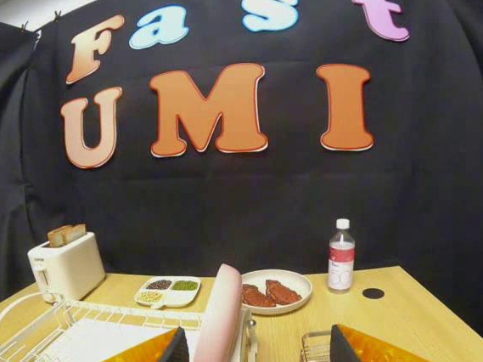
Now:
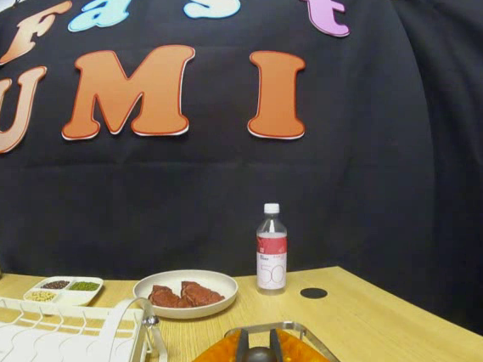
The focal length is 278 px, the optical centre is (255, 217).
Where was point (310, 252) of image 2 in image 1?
[375, 253]
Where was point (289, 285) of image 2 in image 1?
[354, 286]
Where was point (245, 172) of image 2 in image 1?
[319, 182]
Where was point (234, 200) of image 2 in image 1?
[310, 207]
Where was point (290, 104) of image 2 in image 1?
[359, 117]
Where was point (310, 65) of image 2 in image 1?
[374, 75]
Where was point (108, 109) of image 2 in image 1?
[191, 128]
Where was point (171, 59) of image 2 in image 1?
[243, 79]
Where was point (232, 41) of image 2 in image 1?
[297, 55]
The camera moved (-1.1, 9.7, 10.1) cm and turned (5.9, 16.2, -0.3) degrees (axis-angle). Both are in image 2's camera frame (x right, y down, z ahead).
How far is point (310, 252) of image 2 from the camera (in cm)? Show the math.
Same point in image 1: (375, 253)
Lens distortion: too large to triangulate
Estimated depth: about 72.6 cm
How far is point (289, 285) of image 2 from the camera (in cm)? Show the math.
Same point in image 1: (354, 286)
Lens distortion: too large to triangulate
Estimated depth: about 55.8 cm
